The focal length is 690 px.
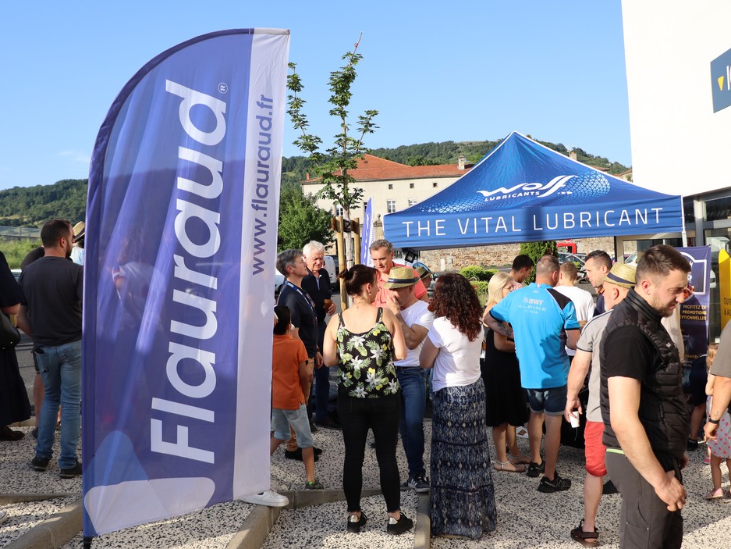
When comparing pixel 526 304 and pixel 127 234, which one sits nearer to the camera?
pixel 127 234

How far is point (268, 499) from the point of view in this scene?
4.50 metres

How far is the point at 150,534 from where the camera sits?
411cm

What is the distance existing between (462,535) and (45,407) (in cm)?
310

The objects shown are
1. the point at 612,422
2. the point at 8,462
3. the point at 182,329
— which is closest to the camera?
the point at 612,422

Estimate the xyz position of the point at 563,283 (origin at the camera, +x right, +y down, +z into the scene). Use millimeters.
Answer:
(1699, 73, 5845)

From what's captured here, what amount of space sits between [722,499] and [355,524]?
2.85 meters

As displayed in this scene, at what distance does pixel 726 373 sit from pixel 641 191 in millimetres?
3030

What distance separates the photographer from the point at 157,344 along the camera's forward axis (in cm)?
311

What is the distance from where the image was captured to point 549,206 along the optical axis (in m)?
6.69

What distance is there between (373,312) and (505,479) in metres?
2.26

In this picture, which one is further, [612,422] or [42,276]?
[42,276]

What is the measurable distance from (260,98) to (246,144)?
9.7 inches

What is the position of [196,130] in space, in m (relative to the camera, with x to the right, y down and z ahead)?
(-0.78, -0.67, 3.21)

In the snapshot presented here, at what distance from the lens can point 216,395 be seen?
3.25 meters

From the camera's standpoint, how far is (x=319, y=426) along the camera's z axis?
7.23 metres

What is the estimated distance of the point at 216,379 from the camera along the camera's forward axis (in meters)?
3.24

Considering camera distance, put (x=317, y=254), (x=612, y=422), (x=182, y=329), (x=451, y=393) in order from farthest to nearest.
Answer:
(x=317, y=254), (x=451, y=393), (x=182, y=329), (x=612, y=422)

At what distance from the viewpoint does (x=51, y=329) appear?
501 cm

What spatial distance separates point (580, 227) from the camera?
6.59 meters

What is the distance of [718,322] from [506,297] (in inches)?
161

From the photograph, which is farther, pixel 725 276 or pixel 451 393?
pixel 725 276

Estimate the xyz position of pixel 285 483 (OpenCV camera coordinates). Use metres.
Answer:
(-0.60, 1.58, 5.22)
